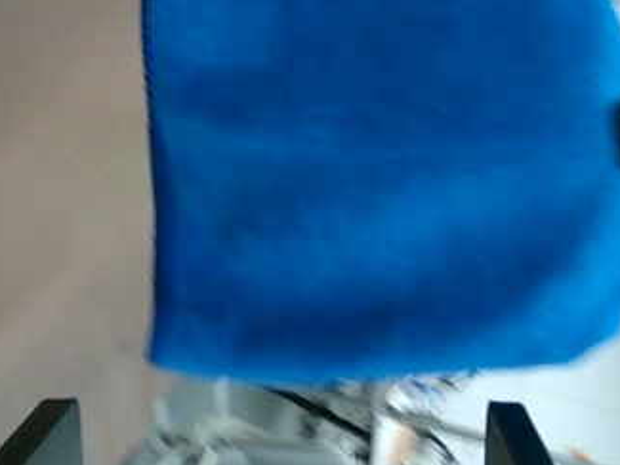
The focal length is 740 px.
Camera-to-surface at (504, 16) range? 234 millimeters.
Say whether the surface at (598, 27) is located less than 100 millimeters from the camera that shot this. Nope.
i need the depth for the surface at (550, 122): 232 millimeters.
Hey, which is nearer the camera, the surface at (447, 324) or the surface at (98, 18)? The surface at (447, 324).
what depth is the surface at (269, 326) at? 242 millimeters.
